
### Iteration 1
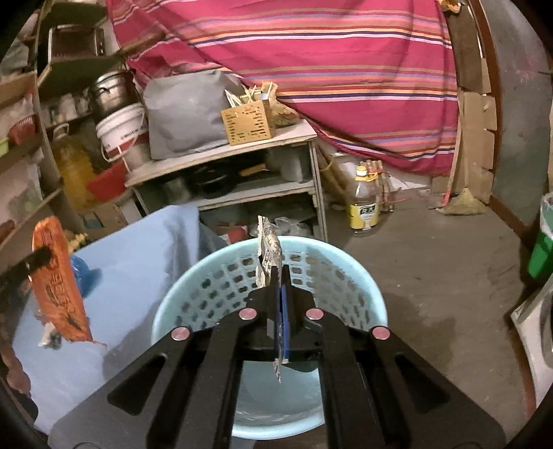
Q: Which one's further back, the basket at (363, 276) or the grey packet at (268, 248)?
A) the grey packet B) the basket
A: B

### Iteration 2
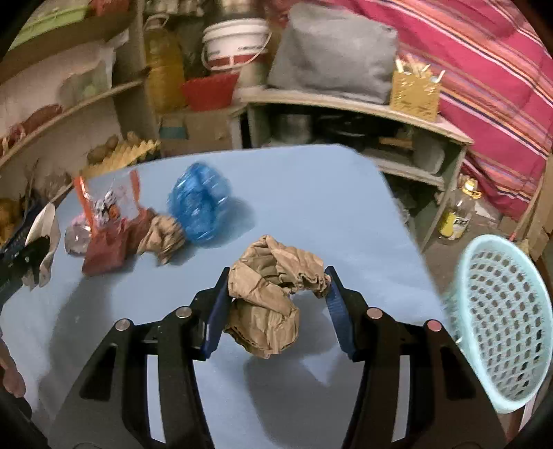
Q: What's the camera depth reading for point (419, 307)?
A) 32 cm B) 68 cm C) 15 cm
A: C
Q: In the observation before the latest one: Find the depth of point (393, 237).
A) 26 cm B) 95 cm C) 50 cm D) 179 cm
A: B
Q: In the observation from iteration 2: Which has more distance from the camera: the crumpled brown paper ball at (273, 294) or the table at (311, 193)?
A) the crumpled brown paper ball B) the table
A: B
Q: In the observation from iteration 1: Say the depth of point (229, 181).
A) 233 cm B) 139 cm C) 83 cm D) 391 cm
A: C
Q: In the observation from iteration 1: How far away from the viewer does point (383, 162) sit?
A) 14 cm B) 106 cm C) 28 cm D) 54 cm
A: B
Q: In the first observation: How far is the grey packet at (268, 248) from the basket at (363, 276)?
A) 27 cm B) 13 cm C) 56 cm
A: B
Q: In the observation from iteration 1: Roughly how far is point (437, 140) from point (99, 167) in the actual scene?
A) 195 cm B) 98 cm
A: A
